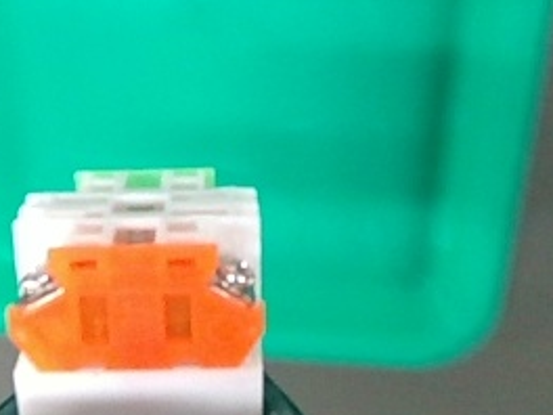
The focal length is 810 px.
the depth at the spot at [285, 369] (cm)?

43 cm.

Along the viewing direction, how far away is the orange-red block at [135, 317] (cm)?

12 cm.

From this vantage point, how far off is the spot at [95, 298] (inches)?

4 in.

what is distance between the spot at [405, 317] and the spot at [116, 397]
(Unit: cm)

28 cm.

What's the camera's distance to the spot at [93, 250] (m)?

0.11 m.

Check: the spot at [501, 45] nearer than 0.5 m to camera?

Yep.

